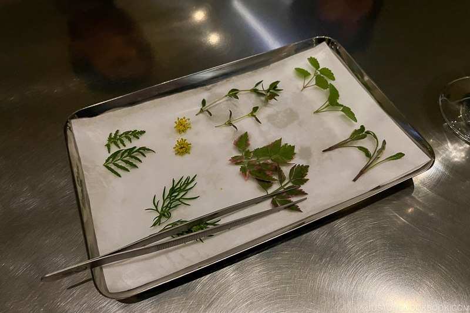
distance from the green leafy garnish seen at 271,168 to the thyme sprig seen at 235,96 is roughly three inches
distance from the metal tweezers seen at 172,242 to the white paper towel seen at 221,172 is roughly three inches
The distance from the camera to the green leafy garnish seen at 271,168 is thirteen inches.
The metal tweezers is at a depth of eleven inches.
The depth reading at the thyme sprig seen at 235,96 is fifteen inches.
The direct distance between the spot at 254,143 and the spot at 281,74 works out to three inches.
